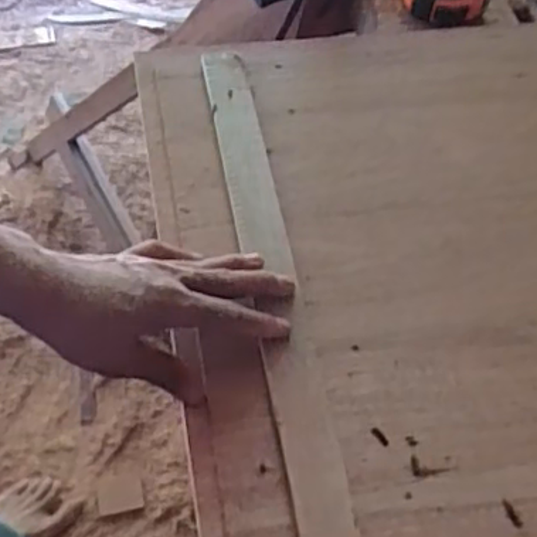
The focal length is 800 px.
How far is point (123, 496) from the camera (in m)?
1.271
